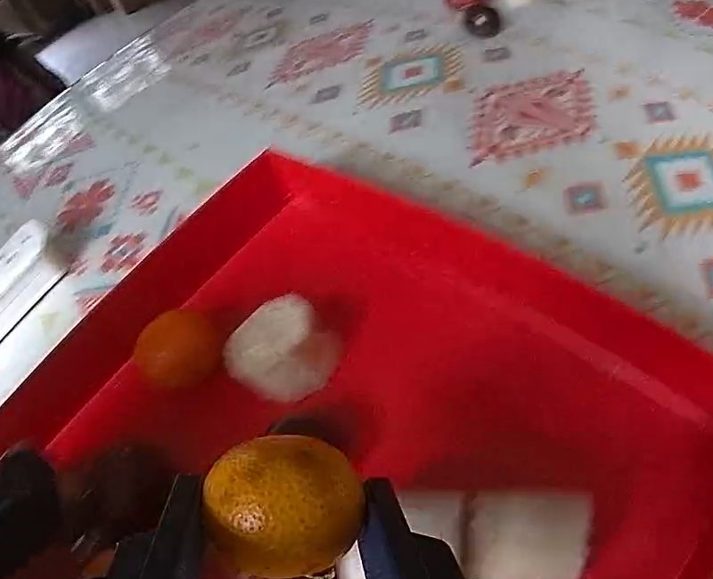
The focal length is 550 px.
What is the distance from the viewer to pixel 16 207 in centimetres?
39.3

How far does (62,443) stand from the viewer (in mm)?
214

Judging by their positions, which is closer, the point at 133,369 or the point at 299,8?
the point at 133,369

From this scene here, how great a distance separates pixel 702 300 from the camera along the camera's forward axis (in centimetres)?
18.3

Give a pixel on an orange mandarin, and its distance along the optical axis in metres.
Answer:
(282, 504), 0.098 metres

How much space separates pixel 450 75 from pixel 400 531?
29.4 centimetres

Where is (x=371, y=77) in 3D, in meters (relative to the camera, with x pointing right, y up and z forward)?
(0.013, 0.141, 0.344)

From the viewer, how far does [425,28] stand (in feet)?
1.221

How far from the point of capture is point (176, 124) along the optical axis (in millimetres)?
381

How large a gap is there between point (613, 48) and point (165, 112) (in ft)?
1.094

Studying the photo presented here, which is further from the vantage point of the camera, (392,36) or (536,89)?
(392,36)

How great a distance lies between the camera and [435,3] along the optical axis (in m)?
0.400

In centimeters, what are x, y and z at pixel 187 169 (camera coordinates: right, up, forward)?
(-10.6, 7.8, 33.3)

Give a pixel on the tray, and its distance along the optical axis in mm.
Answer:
(553,340), 186 mm

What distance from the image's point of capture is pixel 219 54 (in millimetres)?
450

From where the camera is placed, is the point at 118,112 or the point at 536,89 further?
the point at 118,112

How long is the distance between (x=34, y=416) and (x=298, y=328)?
12.9 cm

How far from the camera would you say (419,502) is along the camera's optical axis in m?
0.136

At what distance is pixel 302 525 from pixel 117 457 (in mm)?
106
